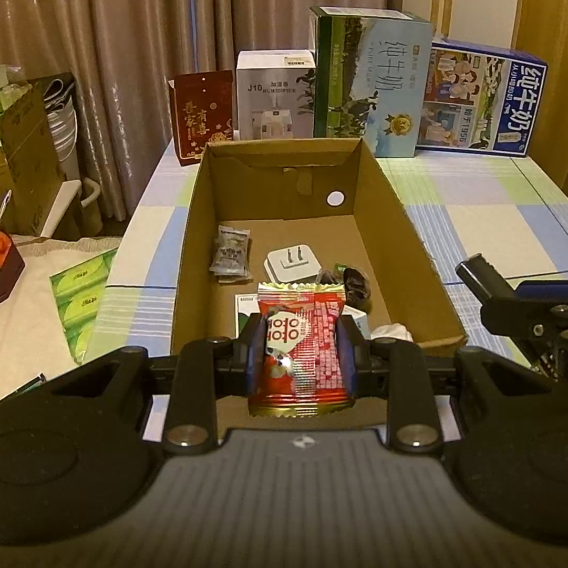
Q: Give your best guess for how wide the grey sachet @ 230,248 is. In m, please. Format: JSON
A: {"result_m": 0.041}
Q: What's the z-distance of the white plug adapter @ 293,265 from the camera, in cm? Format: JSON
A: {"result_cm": 46.2}
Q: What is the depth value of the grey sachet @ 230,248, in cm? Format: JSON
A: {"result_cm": 49.0}
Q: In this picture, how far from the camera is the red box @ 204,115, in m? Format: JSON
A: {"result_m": 0.660}
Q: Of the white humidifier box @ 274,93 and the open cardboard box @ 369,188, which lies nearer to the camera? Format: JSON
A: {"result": "open cardboard box"}
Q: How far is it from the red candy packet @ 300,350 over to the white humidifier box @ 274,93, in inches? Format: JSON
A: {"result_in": 22.5}
